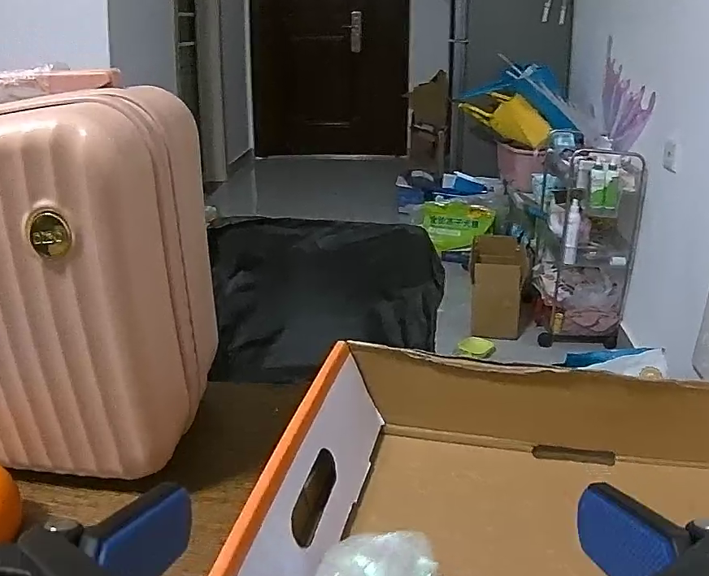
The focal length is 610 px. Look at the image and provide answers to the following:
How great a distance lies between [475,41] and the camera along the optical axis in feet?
8.501

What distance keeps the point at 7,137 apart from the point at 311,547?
0.257 m

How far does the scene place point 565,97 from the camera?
262.0 cm

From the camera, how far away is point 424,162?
4221 millimetres

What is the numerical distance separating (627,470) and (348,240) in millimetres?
806

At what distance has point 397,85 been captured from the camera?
4.404m

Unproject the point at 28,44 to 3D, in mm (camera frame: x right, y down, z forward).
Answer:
(-1428, -1089, 2233)

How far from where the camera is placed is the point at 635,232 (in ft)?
5.955

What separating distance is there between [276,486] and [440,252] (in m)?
2.361

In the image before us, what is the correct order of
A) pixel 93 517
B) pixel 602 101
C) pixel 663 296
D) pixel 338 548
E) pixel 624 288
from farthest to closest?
pixel 602 101 → pixel 624 288 → pixel 663 296 → pixel 93 517 → pixel 338 548

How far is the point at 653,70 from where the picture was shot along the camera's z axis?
1651mm

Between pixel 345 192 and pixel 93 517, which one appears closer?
pixel 93 517

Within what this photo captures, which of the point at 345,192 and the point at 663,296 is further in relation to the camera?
the point at 345,192

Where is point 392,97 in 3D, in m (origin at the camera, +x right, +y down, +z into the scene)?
(0.273, -1.447, 4.442)

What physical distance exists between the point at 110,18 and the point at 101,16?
5.2 cm

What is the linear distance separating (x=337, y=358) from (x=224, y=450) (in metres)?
0.106

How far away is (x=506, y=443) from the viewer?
39.2 cm

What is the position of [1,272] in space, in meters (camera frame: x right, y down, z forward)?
(-0.191, -0.012, 0.289)

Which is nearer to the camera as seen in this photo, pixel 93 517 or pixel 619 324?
pixel 93 517

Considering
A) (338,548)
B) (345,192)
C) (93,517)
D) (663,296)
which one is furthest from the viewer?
(345,192)

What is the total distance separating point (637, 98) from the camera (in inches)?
70.48

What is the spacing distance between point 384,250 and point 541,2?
6.667 ft

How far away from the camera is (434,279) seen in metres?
1.090
